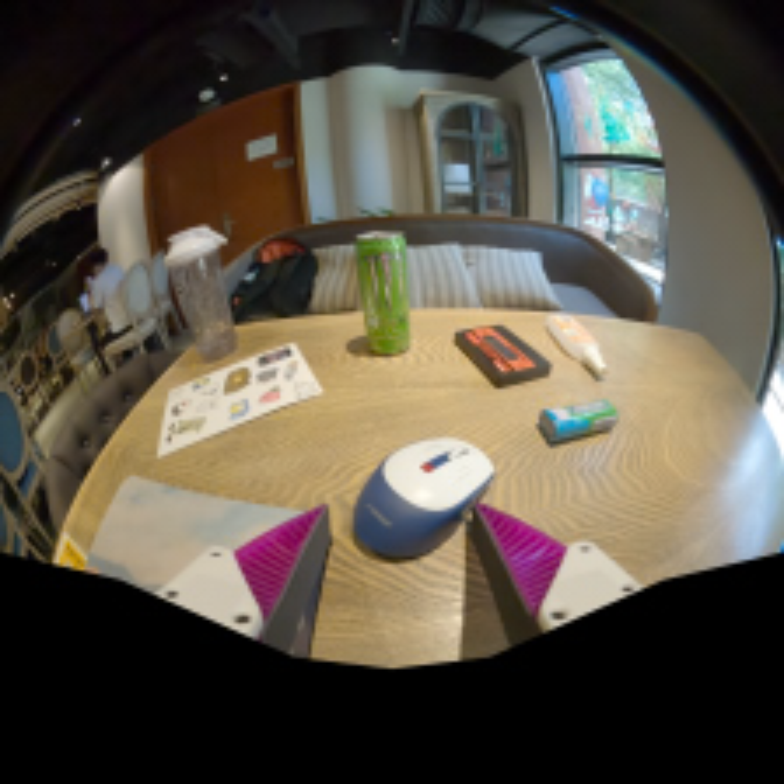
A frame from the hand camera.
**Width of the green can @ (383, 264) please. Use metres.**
0.053

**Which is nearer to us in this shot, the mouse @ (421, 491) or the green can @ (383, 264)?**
mouse

